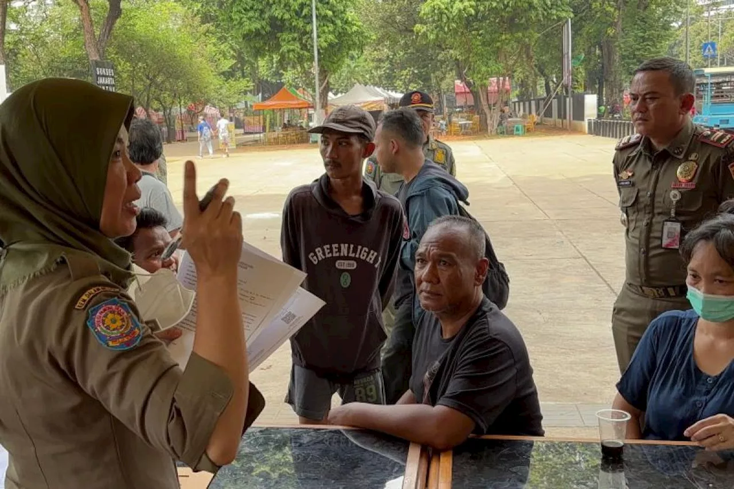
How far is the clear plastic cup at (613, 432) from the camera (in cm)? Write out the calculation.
Opposite edges: (613, 409), (613, 463)
Real size ≈ 13.1 cm
Size in pixels = 463 - 409 = 54 px
Focal length ≈ 700 px
Distance from the camera = focal length · real size / size in pixels = 700 · 13.1 / 54 = 169.8 cm
